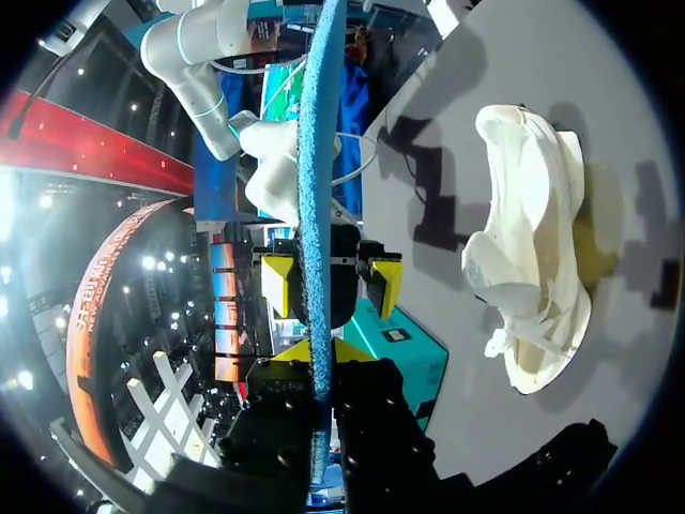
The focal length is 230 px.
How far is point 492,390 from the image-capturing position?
0.237 meters

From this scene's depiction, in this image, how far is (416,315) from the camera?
1.662 feet

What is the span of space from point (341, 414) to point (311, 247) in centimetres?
5.7

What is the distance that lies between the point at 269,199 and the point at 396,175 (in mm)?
393

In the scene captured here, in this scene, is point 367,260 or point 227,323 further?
point 227,323

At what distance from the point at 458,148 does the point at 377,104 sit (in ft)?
8.495

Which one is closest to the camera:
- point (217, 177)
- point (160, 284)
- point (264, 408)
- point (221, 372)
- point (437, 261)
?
point (264, 408)

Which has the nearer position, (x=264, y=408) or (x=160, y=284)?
(x=264, y=408)

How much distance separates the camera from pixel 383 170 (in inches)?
26.23

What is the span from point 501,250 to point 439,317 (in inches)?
11.64

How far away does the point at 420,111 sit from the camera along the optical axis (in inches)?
16.08

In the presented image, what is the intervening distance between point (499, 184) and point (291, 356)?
220mm

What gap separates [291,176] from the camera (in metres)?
0.328

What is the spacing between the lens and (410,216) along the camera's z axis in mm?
526

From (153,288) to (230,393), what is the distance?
3647 mm

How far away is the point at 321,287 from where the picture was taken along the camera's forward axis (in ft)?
0.217

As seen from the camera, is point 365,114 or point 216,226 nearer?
point 365,114

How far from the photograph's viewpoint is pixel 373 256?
19.4cm

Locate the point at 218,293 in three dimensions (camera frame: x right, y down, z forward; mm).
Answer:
(-3136, 1020, 5522)

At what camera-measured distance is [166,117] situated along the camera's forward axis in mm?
3549

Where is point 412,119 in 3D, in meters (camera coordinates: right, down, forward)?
(0.186, -0.327, 0.448)

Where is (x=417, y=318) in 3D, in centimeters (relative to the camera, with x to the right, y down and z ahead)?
(19.9, 14.9, 50.3)

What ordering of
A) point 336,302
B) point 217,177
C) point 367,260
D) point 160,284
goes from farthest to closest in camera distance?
point 160,284 > point 217,177 > point 336,302 > point 367,260
